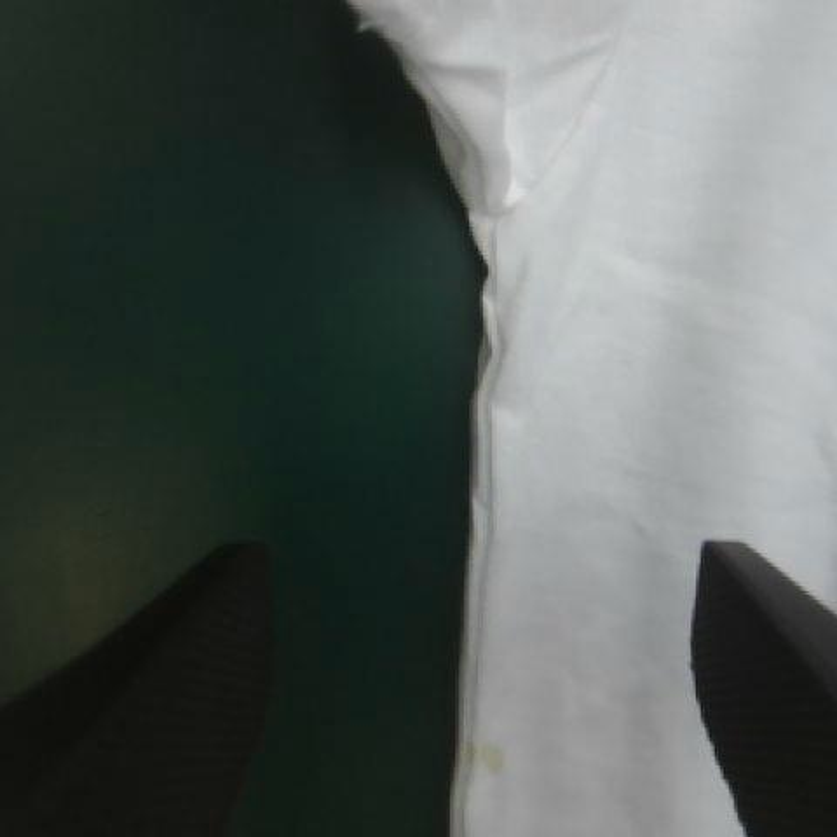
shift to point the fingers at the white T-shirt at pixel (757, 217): 5 centimetres right; 4 centimetres up
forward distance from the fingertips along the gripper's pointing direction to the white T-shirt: 6 centimetres
